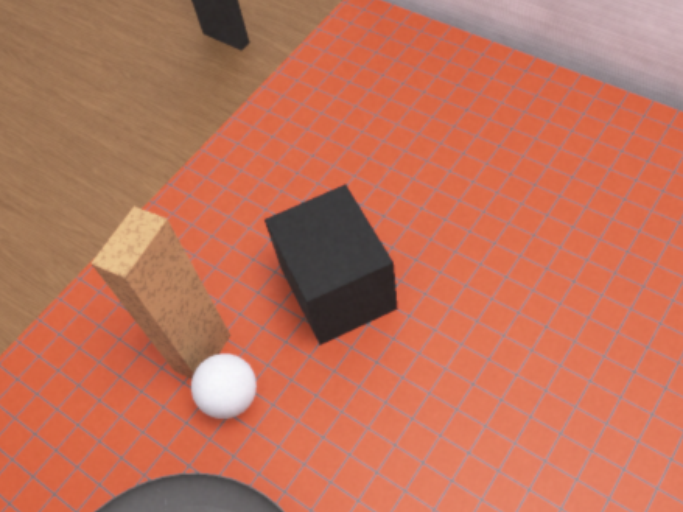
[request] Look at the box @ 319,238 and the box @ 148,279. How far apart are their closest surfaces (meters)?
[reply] Approximately 0.068 m.
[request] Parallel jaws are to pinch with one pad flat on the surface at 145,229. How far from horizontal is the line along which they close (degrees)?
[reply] Approximately 89°.
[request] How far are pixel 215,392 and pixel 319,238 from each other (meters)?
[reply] Approximately 0.151 m.
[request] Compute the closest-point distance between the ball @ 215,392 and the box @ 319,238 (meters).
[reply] Approximately 0.062 m.
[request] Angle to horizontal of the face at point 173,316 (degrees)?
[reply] Approximately 90°.
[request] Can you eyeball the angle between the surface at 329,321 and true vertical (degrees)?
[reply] Approximately 0°.
